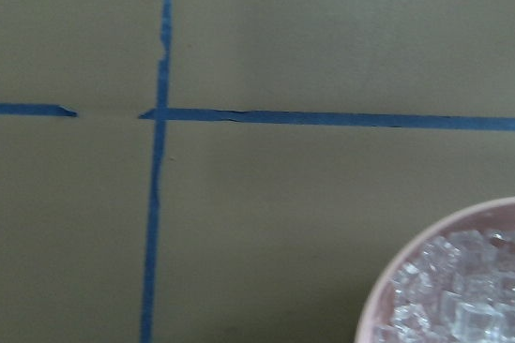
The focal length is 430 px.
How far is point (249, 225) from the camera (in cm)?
36.1
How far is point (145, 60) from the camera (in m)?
0.375
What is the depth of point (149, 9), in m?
0.377
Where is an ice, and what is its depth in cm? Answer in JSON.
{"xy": [477, 320], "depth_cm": 29.2}
